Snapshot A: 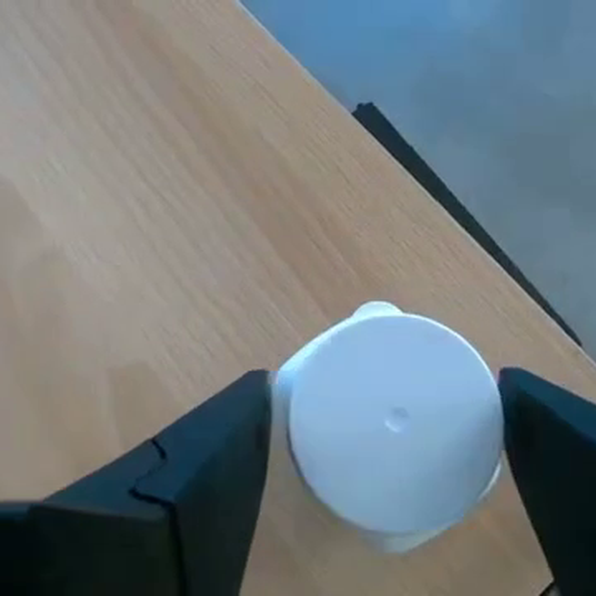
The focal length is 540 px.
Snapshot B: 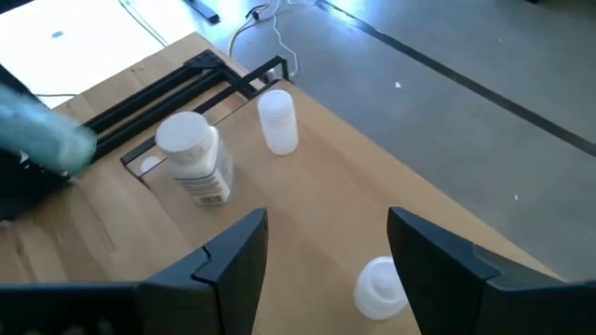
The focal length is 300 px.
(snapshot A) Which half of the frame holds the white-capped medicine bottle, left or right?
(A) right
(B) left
A
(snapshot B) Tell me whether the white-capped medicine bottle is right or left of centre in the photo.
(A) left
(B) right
A
